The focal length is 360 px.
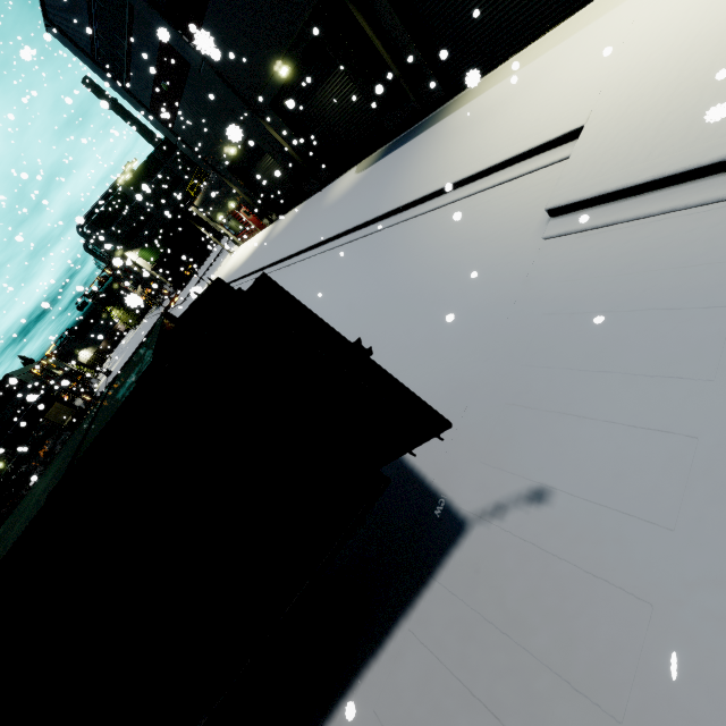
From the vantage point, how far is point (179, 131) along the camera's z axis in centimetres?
2247

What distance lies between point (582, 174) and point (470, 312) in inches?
105

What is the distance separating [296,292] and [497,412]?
10676 mm

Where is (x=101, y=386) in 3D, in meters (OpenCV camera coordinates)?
(-49.21, 4.38, 68.31)

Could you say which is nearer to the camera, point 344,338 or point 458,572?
point 344,338

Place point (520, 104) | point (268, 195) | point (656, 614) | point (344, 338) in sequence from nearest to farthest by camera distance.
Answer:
point (344, 338) < point (656, 614) < point (520, 104) < point (268, 195)

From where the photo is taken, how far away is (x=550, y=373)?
4.44 m

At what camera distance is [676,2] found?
635 centimetres

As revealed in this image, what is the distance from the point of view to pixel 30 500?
3.22m

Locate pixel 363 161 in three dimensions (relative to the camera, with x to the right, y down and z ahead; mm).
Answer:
(26, -9317, 16797)

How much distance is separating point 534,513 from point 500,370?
6.36 feet

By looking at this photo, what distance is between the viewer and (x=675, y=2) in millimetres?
6375

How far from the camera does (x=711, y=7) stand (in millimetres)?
5633

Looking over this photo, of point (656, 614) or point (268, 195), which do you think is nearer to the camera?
point (656, 614)

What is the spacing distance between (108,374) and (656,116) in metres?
87.2

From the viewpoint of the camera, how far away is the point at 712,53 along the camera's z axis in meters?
5.09

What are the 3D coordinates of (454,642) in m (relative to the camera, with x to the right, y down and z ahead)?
(0.90, 2.75, 3.57)

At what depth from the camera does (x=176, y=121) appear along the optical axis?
21.8 metres

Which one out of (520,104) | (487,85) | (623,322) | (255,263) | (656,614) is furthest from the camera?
(255,263)

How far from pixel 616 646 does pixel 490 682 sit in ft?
3.69

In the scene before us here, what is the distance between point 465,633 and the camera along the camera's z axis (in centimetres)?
354

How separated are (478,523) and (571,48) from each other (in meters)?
10.5

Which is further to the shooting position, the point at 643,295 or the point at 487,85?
the point at 487,85
